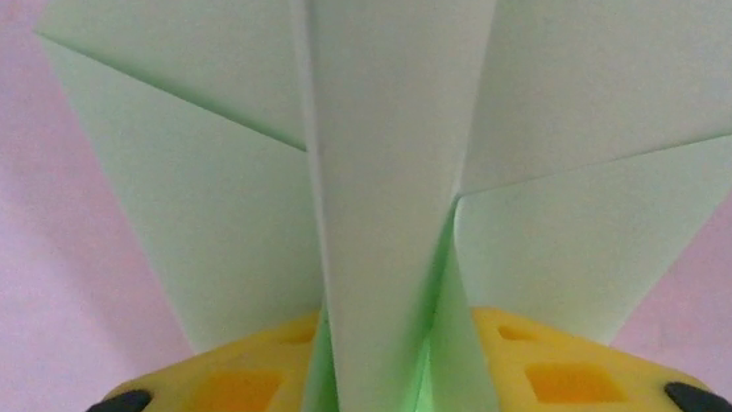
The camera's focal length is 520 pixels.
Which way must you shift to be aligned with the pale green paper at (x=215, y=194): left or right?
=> left
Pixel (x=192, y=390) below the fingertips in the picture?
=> yes
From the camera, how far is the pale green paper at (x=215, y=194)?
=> 87 millimeters
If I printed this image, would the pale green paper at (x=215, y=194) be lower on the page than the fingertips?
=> no
